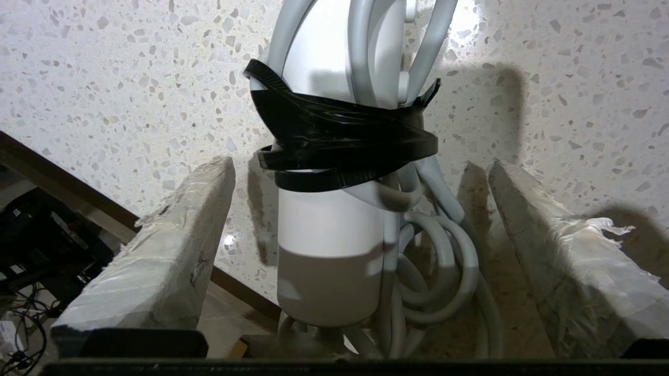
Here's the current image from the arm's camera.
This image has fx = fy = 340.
Q: The spot at pixel (327,119) and the spot at pixel (162,80): which is further from the camera?
A: the spot at pixel (162,80)
Q: Please estimate how far the spot at pixel (482,198) lies from the spot at pixel (327,119).
A: 88 mm
Q: depth of the spot at pixel (516,161)
A: 138 mm
